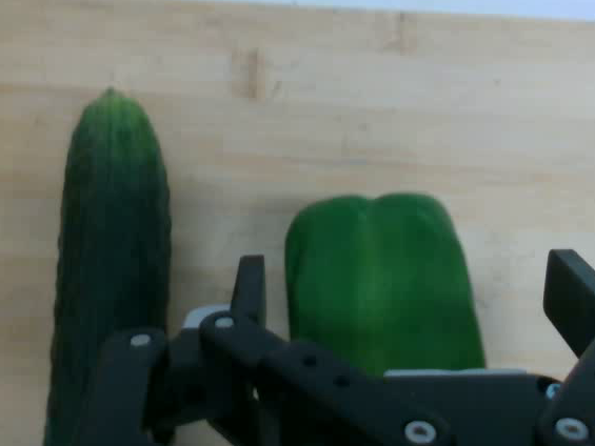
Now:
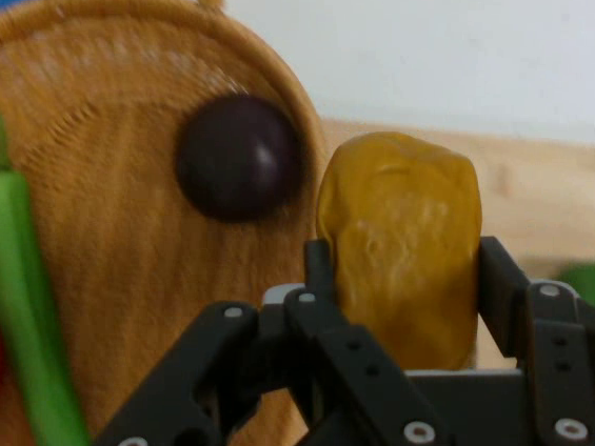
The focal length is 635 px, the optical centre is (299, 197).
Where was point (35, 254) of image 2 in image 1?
out of view
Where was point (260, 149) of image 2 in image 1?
out of view
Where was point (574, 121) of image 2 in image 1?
out of view
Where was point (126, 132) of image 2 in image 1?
out of view
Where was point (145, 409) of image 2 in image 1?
on the gripper
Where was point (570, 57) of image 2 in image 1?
out of view
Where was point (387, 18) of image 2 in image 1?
out of view
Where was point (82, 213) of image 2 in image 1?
out of view
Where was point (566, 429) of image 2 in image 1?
on the gripper
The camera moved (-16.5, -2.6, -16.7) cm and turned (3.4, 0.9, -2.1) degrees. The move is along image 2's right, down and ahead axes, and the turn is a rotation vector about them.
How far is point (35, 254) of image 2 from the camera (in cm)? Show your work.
In image 1: out of view, so can't triangulate
Depth by eye ~ 39.8 cm
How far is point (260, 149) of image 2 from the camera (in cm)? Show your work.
In image 1: out of view, so can't triangulate
Depth by eye ~ 37.2 cm
